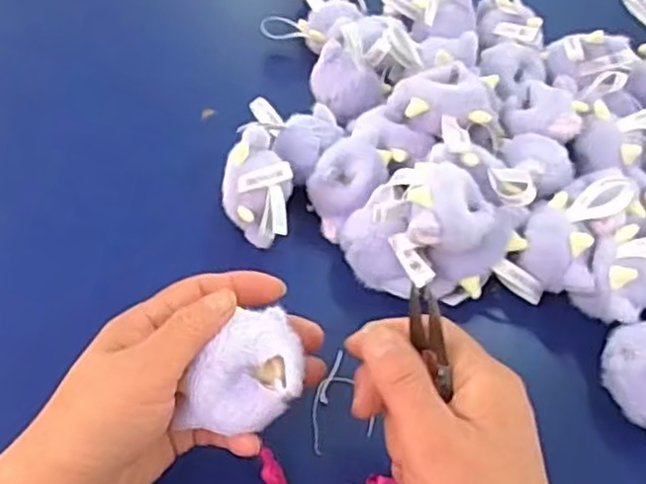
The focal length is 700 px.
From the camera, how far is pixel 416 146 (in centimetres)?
50.5

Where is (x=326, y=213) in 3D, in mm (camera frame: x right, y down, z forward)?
(2, -19, 486)

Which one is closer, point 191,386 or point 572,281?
point 191,386

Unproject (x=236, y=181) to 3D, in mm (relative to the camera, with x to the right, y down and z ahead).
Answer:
(-58, -41, 464)

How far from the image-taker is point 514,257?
0.46 m

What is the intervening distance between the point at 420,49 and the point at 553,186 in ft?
0.51

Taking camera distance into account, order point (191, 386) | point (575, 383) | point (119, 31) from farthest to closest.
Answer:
point (119, 31) → point (575, 383) → point (191, 386)

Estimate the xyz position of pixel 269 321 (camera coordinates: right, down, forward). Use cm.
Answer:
(-2.6, 3.8, 33.4)

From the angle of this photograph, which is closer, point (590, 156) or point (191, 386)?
point (191, 386)

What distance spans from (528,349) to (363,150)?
167 mm

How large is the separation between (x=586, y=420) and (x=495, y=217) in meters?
0.13

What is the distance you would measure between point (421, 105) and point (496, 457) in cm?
27.0

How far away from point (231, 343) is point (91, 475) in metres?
0.08

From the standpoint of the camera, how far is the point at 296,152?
19.73 inches

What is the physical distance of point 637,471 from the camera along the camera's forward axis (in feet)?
1.32

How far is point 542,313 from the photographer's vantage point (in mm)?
466

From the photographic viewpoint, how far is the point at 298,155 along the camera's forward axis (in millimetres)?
500

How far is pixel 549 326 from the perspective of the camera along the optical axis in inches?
18.13

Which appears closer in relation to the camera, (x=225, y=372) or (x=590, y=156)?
(x=225, y=372)

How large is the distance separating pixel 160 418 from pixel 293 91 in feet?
1.15

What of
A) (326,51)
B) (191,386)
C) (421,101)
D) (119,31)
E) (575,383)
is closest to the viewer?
(191,386)

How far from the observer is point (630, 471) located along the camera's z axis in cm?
40.3

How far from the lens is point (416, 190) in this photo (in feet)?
1.40
